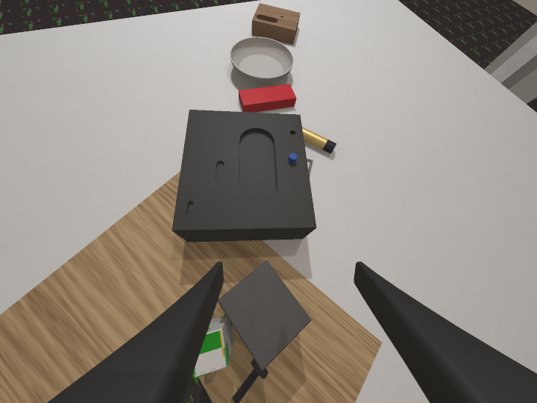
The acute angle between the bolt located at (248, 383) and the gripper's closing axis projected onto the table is 47°.
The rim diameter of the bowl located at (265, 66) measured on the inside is 114mm.
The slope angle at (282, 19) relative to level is 0°.
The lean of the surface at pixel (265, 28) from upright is 0°.
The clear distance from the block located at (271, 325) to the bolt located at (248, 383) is 8mm.
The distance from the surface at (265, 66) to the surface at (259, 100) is 106mm.
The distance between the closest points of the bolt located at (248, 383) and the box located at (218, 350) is 27mm.
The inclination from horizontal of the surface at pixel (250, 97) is 0°.
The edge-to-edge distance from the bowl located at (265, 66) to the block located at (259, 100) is 8mm.
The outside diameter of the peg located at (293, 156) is 9mm.
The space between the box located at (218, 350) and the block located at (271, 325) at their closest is 6mm.
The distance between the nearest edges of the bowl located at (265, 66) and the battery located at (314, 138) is 102mm.
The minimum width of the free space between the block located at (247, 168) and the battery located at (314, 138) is 10mm.
